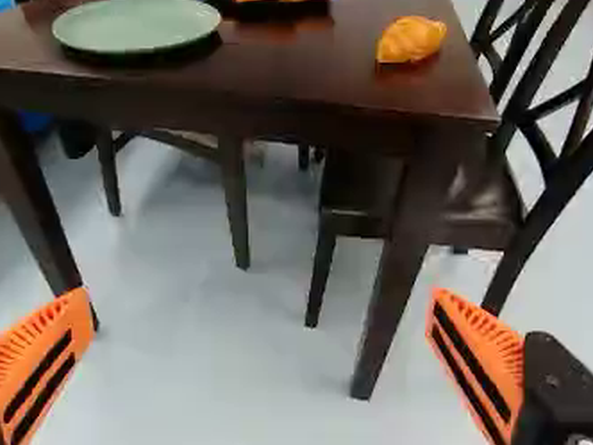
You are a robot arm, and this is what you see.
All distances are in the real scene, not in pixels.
spatial distance point (343,165) to point (213,90)	46 centimeters
lens-to-point (395,240) distance	68 centimeters
Euclidean point (65,258)–point (24,345)	85 centimeters
